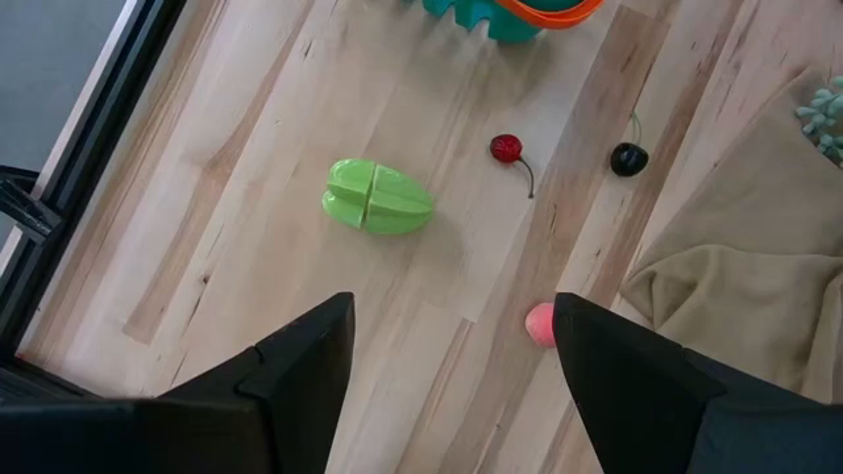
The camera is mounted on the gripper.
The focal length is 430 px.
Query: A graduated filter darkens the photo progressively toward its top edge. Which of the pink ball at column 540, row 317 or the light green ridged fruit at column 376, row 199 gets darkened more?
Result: the light green ridged fruit
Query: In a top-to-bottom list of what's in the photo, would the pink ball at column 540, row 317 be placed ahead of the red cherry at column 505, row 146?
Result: no
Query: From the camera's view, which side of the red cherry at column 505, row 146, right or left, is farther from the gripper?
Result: right
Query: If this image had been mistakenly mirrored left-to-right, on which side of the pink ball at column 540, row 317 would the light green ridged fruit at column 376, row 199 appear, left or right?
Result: right
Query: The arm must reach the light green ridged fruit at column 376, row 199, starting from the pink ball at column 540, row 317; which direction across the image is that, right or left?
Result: left
